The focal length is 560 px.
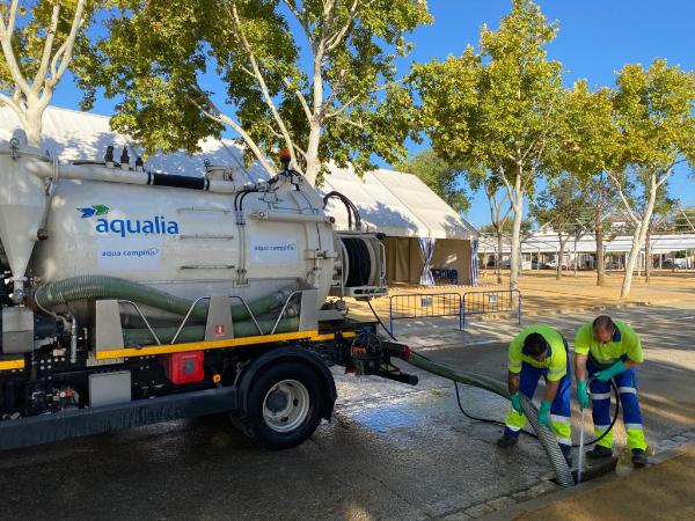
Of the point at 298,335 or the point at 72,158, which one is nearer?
the point at 298,335

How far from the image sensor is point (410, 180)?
34.1 meters

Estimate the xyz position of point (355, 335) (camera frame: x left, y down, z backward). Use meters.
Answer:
(-0.09, 0.85, -6.36)

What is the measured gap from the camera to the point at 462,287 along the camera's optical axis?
27797mm

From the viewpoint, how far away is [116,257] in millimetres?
4828

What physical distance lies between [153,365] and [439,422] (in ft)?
10.6

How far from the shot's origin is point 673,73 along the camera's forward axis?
21109 mm

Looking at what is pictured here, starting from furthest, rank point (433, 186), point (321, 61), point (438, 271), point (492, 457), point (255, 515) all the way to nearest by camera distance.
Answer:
point (433, 186) → point (438, 271) → point (321, 61) → point (492, 457) → point (255, 515)

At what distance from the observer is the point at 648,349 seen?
11547mm

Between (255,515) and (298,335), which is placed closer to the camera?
(255,515)

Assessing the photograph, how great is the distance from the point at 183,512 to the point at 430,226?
24.2 metres

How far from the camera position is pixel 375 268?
672cm

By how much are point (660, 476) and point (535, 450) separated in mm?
1115

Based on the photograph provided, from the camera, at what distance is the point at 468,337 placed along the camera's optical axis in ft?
42.7

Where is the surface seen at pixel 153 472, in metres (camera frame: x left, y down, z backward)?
(1.67, 1.83, -4.83)

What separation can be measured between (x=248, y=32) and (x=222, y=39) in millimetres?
843

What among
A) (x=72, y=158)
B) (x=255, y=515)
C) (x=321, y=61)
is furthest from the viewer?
(x=72, y=158)

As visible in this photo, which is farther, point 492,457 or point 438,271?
point 438,271

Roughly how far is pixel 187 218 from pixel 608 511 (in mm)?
4196

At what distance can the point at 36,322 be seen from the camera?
4.48 metres

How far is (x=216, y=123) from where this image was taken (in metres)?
15.1

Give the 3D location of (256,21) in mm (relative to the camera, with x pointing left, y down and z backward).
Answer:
(2093, -5505, -12938)

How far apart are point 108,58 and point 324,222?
9800mm
